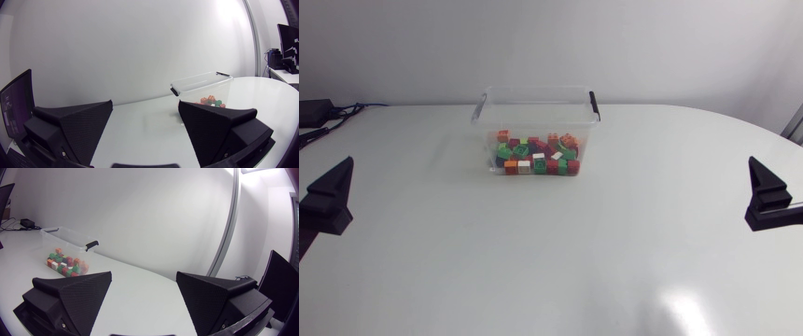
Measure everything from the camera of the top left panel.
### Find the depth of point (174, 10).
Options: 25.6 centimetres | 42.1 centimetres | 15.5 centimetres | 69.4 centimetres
69.4 centimetres

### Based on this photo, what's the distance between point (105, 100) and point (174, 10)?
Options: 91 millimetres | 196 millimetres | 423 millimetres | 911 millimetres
911 millimetres

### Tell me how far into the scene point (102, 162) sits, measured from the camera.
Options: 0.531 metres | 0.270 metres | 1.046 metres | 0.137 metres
0.270 metres

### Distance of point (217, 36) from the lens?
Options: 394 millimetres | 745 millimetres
745 millimetres

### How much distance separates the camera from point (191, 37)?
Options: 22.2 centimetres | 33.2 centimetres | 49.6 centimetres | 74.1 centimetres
74.1 centimetres

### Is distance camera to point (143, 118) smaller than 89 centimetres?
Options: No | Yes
Yes

